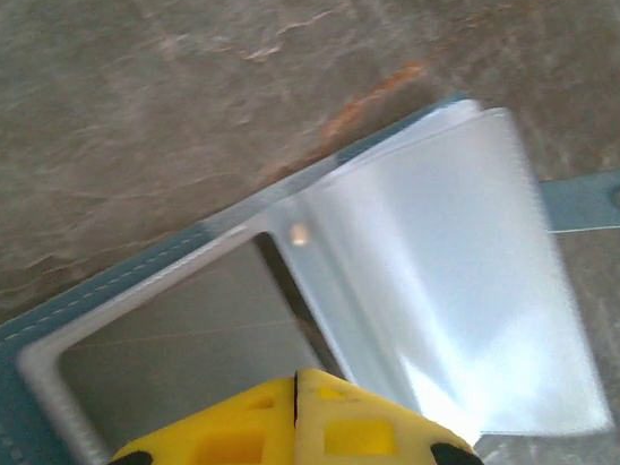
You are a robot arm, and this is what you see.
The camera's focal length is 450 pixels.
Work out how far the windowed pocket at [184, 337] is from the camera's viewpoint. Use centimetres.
Approx. 10.6 centimeters.
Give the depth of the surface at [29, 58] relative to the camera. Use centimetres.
Approx. 9.4 centimeters.
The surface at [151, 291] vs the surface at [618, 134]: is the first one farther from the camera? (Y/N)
N.
